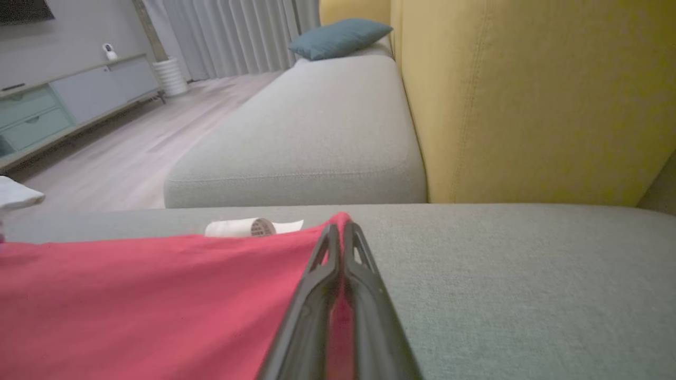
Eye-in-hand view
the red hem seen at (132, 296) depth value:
17cm
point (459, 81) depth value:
33cm
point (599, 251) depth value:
23cm
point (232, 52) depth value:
335cm
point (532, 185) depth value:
36cm
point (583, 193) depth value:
36cm
